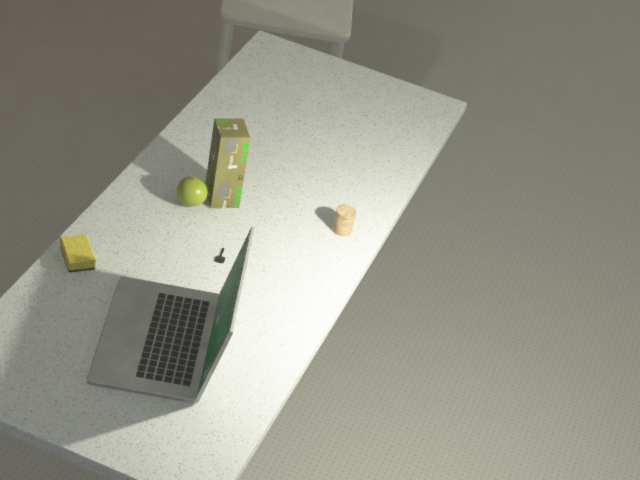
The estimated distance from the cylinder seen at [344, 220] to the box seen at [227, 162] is 0.31 m.
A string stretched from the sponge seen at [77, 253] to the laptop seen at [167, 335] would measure 0.30 m.
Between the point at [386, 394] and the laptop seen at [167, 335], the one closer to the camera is the laptop seen at [167, 335].
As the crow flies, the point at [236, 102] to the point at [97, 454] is 1.29 m.
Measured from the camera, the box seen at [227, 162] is 3.11 m away.
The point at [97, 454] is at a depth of 2.54 m.
